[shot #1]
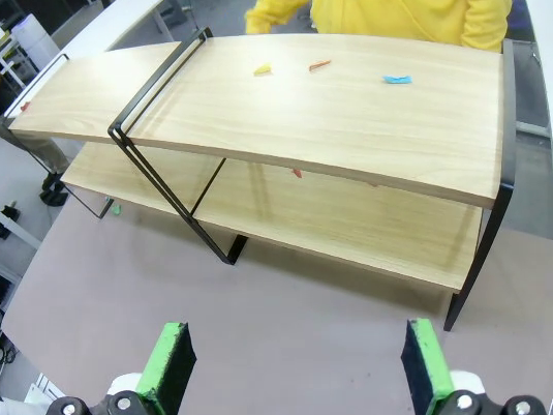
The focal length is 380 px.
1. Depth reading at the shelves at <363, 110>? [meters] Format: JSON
{"value_m": 0.329}
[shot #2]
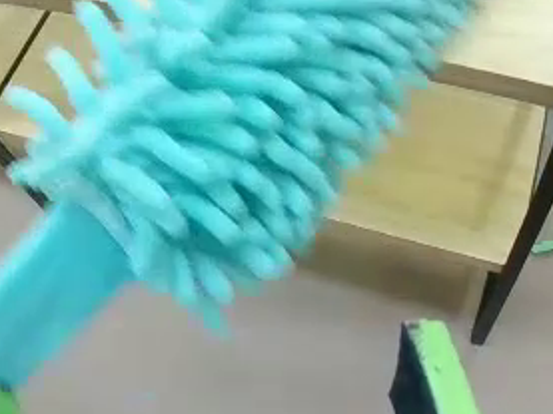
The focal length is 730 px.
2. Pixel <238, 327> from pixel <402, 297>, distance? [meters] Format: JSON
{"value_m": 0.139}
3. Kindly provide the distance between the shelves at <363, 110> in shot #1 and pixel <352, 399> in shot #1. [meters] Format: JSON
{"value_m": 0.403}
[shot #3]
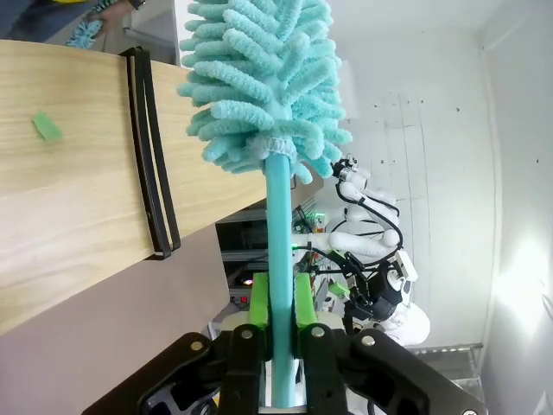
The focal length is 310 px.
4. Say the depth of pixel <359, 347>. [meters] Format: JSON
{"value_m": 0.097}
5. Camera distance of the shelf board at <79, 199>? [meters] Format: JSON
{"value_m": 0.203}
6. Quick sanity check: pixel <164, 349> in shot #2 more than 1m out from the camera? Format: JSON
{"value": false}
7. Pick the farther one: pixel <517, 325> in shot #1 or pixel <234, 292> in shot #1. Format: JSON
{"value": "pixel <234, 292> in shot #1"}
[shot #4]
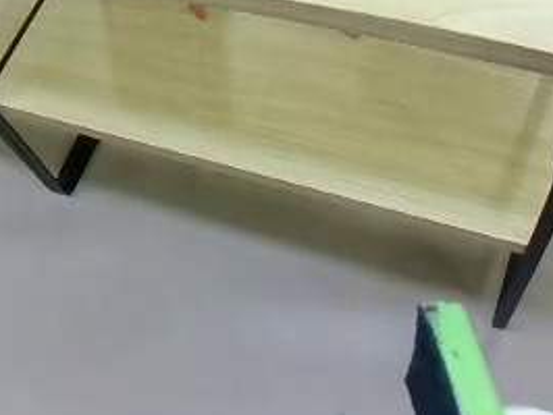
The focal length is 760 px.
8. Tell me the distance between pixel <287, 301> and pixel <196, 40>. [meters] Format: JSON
{"value_m": 0.220}
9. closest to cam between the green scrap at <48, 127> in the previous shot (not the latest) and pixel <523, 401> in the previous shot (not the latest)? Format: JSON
{"value": "green scrap at <48, 127> in the previous shot (not the latest)"}
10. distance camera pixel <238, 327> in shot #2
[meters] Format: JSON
{"value_m": 0.610}
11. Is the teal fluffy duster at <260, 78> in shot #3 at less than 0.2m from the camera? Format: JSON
{"value": true}
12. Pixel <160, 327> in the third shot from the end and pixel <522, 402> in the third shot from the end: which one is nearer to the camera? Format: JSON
{"value": "pixel <522, 402> in the third shot from the end"}
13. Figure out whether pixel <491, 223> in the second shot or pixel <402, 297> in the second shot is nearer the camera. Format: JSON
{"value": "pixel <491, 223> in the second shot"}
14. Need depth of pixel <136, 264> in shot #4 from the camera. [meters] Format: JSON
{"value_m": 0.662}
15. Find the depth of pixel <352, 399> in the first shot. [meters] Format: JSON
{"value_m": 0.494}
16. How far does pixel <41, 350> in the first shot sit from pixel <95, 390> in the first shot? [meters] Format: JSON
{"value_m": 0.268}
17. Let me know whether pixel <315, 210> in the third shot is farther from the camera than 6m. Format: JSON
{"value": false}
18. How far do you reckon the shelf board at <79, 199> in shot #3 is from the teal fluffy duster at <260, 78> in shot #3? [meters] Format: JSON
{"value_m": 0.171}
